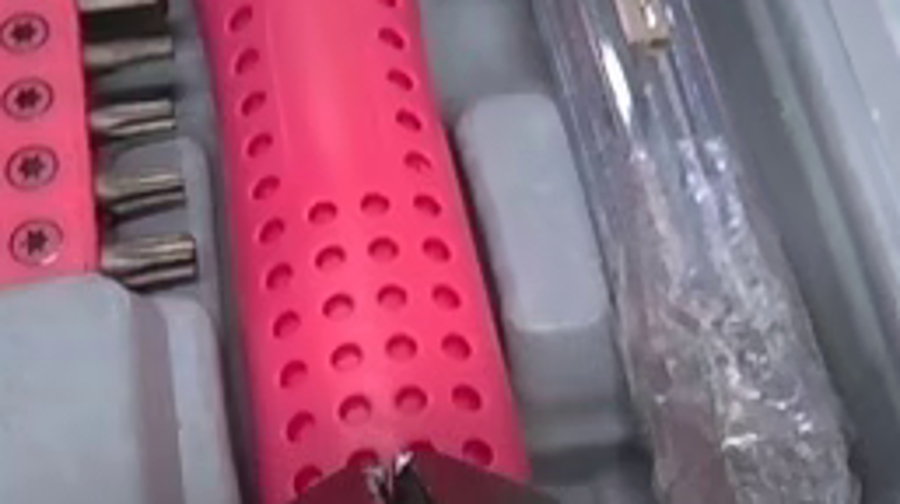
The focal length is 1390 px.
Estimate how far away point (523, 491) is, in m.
0.094
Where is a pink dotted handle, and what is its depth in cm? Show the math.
Pixel: (372, 348)
Endpoints: (225, 170), (446, 138)
Apparent size = √((446 − 225)² + (170 − 138)²) = 223 px
Physical size ≈ 1.9 cm
Distance = focal length × physical size ÷ apparent size = 1390 × 1.9 ÷ 223 = 11.8 cm
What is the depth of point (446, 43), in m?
0.135
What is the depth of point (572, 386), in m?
0.115
